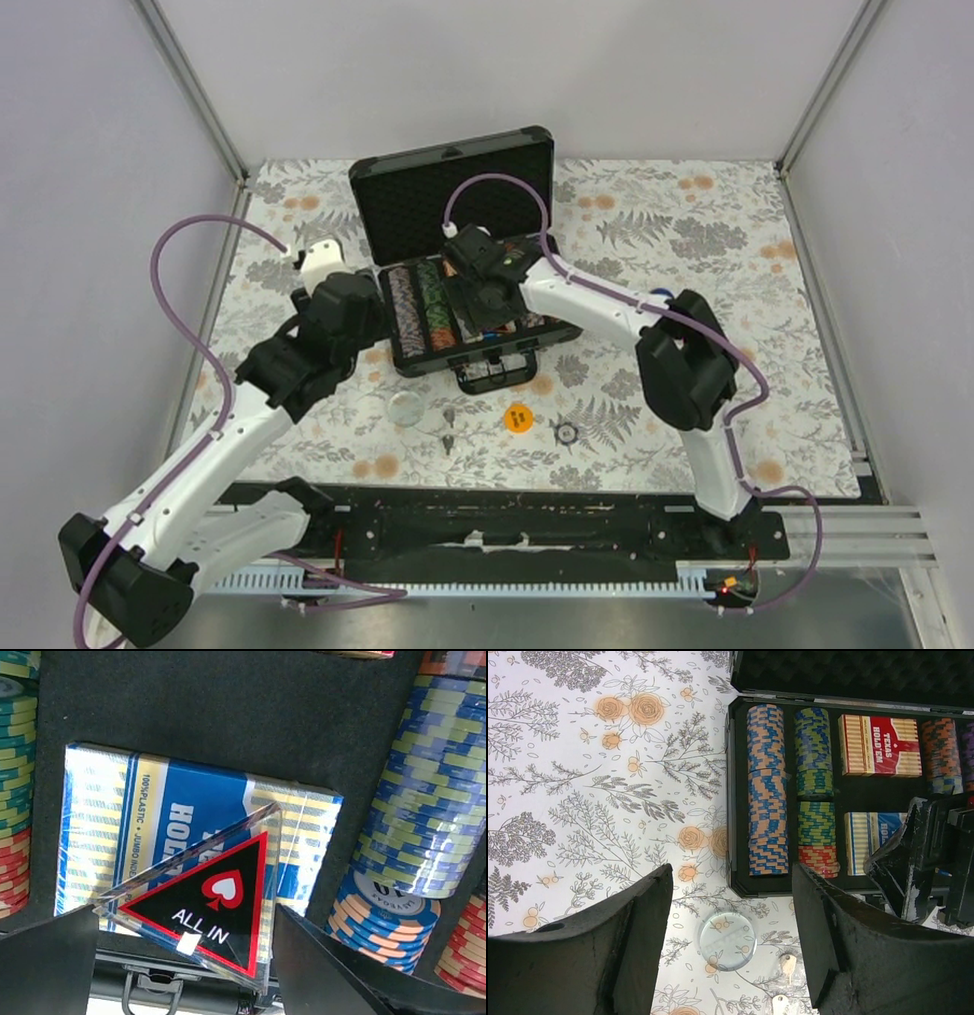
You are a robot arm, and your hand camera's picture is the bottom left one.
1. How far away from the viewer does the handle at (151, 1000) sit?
roughly 21.8 centimeters
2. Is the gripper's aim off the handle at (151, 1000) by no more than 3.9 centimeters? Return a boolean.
false
